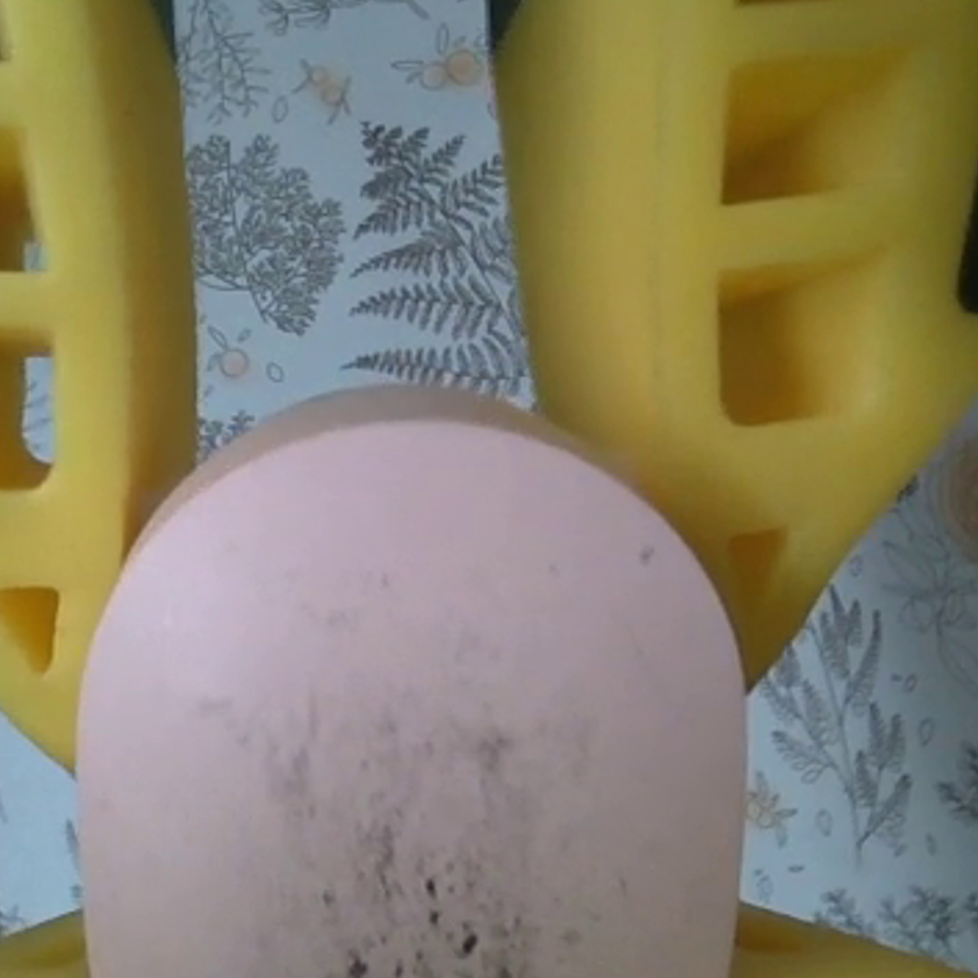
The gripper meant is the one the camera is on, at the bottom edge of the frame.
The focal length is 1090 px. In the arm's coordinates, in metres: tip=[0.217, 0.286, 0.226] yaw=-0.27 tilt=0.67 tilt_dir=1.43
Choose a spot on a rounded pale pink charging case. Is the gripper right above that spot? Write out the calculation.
Rounded pale pink charging case: pixel (414, 716)
Going straight down, the gripper lands at: (406, 946)
Offset right in the image ≈ 0.005 m
Offset up in the image ≈ 0.017 m
Image right, in the arm's axes = (cos(yaw), sin(yaw)) = (cos(-0.27), sin(-0.27)) = (0.964, -0.267)
Image up, in the arm's axes = (-sin(yaw), cos(yaw)) = (0.267, 0.964)
Move = offset right · image right + offset up · image up = 0.005 · (0.964, -0.267) + 0.017 · (0.267, 0.964) = (0.009, 0.015) m
Target = tip + move = (0.217, 0.286) + (0.009, 0.015) = (0.226, 0.301) m
Length of the move = √(0.009² + 0.015²) = 0.017 m
Lined up (within 0.02 m)? 0.017 < 0.02, so yes
